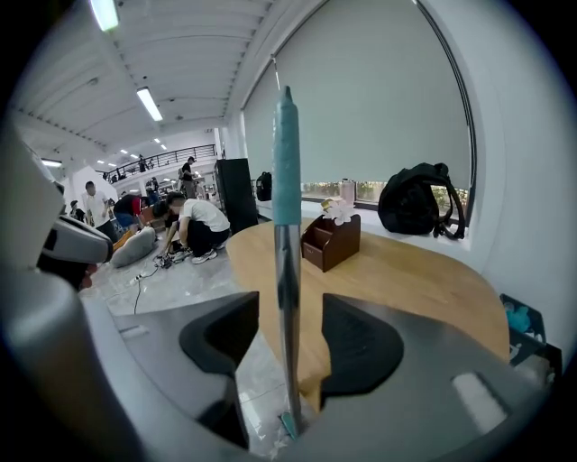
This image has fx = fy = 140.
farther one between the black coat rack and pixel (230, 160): not found
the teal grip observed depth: 4 inches
